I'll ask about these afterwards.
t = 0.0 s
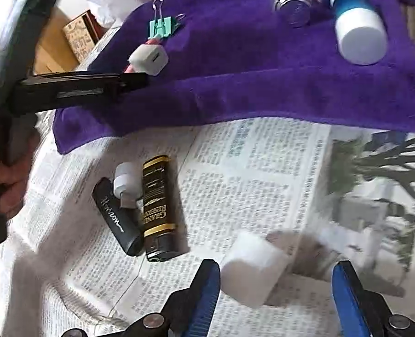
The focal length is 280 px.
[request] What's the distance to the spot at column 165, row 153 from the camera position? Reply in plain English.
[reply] Around 0.219 m.
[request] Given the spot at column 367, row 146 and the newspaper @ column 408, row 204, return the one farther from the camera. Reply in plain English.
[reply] It would be the spot at column 367, row 146.
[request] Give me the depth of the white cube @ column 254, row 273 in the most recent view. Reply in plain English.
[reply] 0.117 m from the camera.
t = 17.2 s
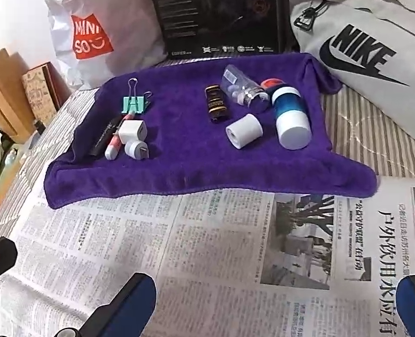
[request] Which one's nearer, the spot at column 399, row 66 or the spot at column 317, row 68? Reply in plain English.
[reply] The spot at column 399, row 66 is nearer.
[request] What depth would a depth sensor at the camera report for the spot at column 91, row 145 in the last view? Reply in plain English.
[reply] 0.387 m, roughly.
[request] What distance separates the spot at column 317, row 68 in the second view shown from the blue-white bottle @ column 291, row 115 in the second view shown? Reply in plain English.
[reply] Somewhere around 0.111 m.
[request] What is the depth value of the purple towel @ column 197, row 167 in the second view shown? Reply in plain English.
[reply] It's roughly 0.275 m from the lens.
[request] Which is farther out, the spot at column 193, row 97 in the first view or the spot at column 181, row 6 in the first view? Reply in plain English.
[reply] The more distant is the spot at column 181, row 6 in the first view.
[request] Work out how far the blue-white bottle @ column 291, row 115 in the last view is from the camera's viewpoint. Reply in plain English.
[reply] About 0.283 m.
